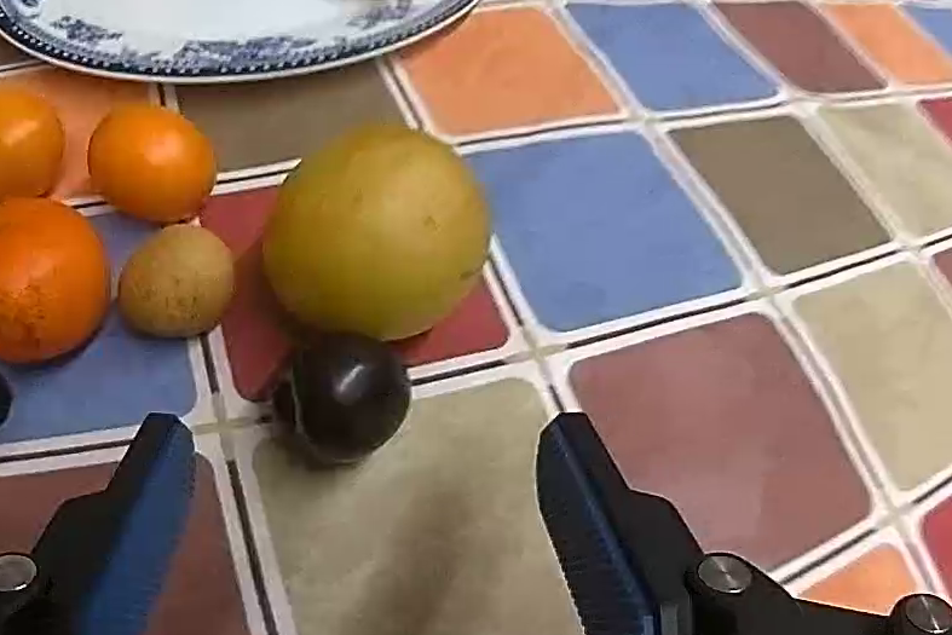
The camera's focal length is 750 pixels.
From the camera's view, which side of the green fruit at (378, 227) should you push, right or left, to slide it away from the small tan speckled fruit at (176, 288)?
left
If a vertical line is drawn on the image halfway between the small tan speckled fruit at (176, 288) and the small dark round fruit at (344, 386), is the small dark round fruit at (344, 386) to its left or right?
right
